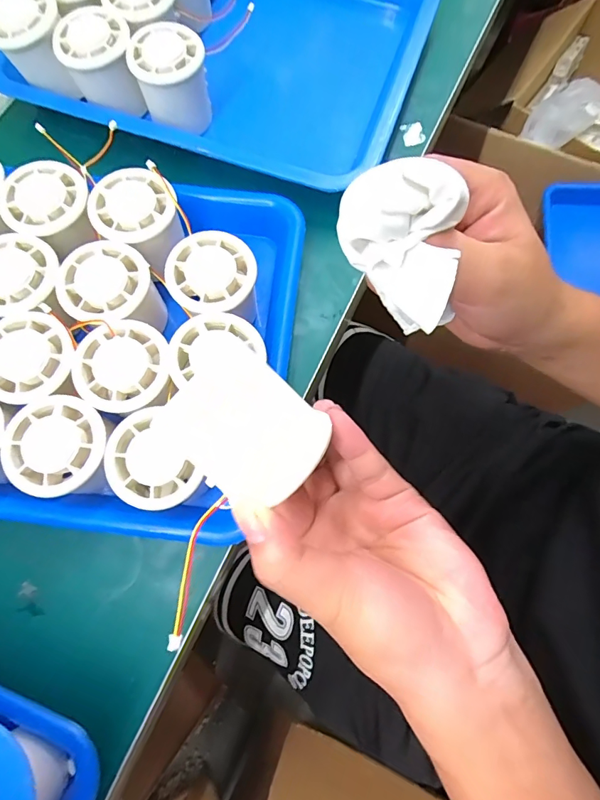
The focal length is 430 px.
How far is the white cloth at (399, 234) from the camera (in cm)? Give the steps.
Opposite edges: (408, 157), (408, 335)
Physical span ≈ 7.9 cm
Apparent span = 335 - 157 = 178 px
Distance = focal length * physical span / apparent span = 430 * 7.9 / 178 = 19.1 cm
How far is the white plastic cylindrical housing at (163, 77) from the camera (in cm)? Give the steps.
Opposite edges: (168, 21), (168, 125)
Physical span ≈ 8.1 cm
Apparent span = 125 - 21 = 104 px
Distance = focal length * physical span / apparent span = 430 * 8.1 / 104 = 33.5 cm
